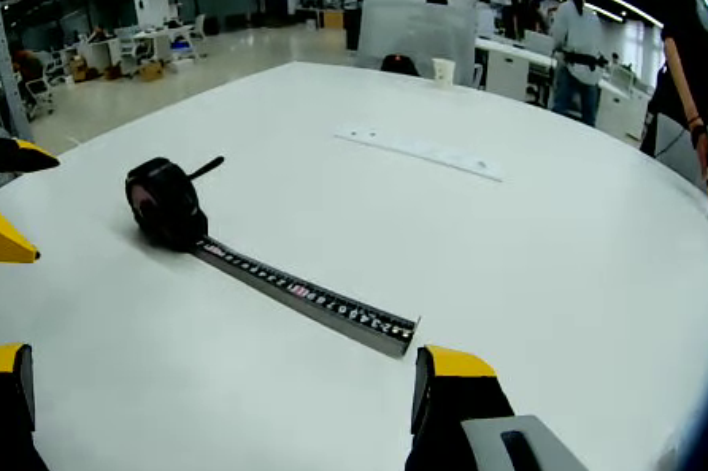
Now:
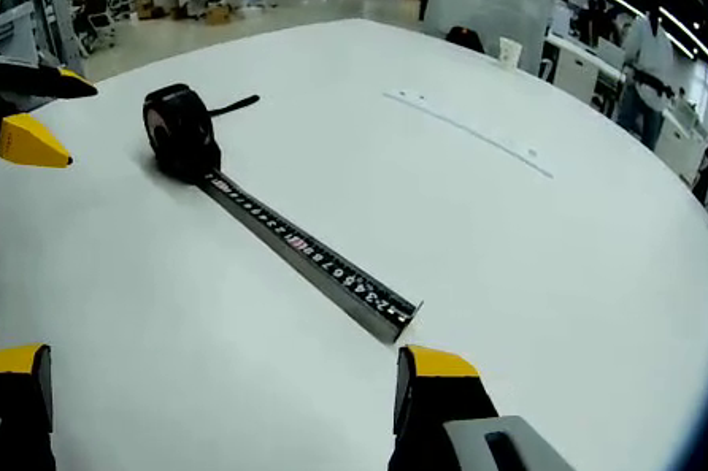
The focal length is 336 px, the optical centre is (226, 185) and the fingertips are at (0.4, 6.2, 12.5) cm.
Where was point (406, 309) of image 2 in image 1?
[408, 326]
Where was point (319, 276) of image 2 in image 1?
[325, 315]
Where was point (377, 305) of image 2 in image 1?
[382, 328]
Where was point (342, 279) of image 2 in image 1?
[347, 314]
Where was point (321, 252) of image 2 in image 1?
[323, 295]
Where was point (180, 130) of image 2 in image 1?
[167, 203]
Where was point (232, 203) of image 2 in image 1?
[229, 265]
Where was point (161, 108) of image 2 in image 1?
[147, 184]
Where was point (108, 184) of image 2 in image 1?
[101, 263]
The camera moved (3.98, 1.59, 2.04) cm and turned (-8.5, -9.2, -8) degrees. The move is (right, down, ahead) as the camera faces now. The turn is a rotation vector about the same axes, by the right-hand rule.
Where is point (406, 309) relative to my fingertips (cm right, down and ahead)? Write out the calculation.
Same point in image 1: (408, 326)
Lens distortion: too large to triangulate
Estimated depth ≈ 18.2 cm
Right of the camera ≈ 11.5 cm
Down from the camera ≈ 7.9 cm
From the fingertips = (right, down, depth) - fingertips = (11.5, 7.9, 18.2) - (0.4, 6.2, 12.5) = (11.1, 1.7, 5.7) cm
Between the fingers? no
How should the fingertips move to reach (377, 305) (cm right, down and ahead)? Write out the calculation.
Same point in image 1: (382, 328)
Lens distortion: too large to triangulate
Estimated depth ≈ 19.1 cm
Right of the camera ≈ 9.7 cm
Down from the camera ≈ 7.7 cm
From the fingertips = (right, down, depth) - fingertips = (9.7, 7.7, 19.1) - (0.4, 6.2, 12.5) = (9.3, 1.5, 6.6) cm
Between the fingers? no
